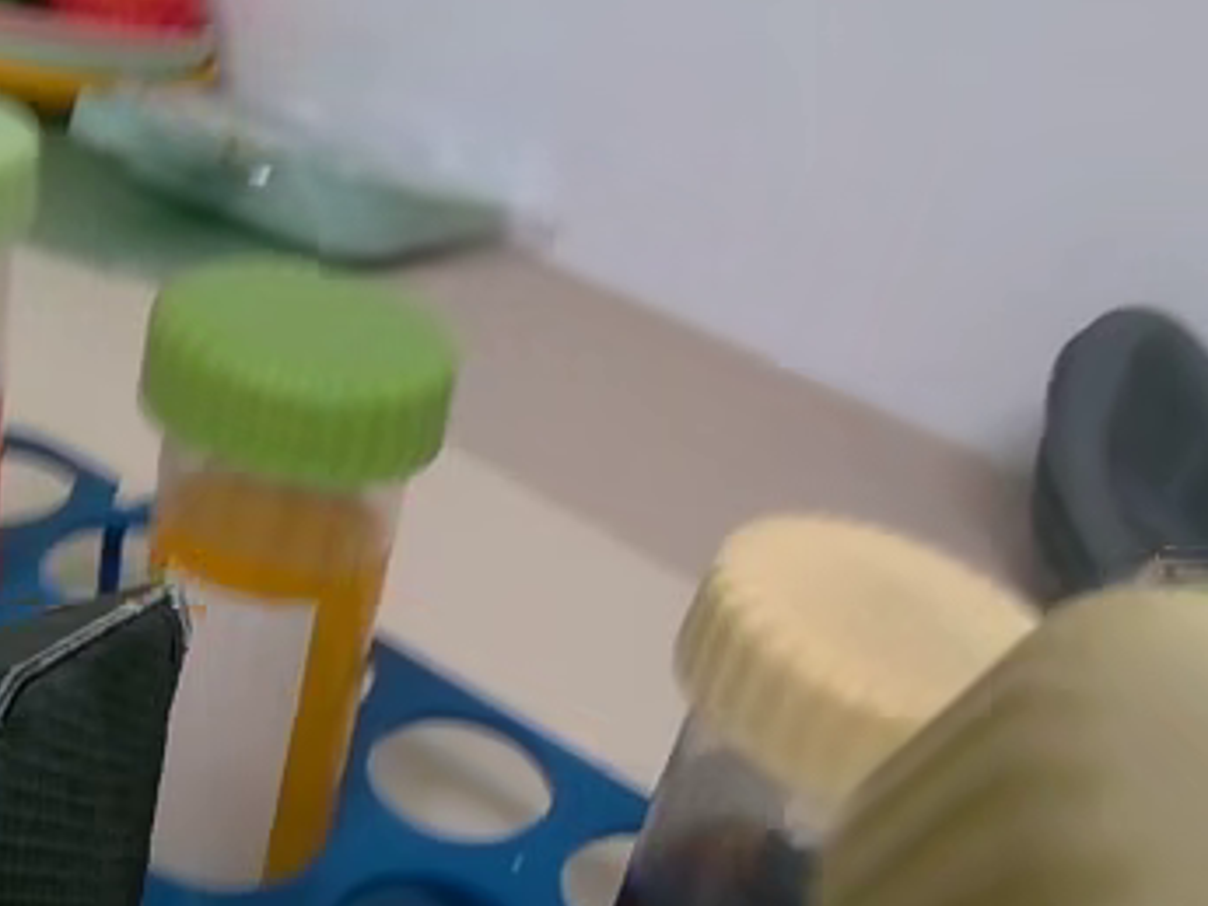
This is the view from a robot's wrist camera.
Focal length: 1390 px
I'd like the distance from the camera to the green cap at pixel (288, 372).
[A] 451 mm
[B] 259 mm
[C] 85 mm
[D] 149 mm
D
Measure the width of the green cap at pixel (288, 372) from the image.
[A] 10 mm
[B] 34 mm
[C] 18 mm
B
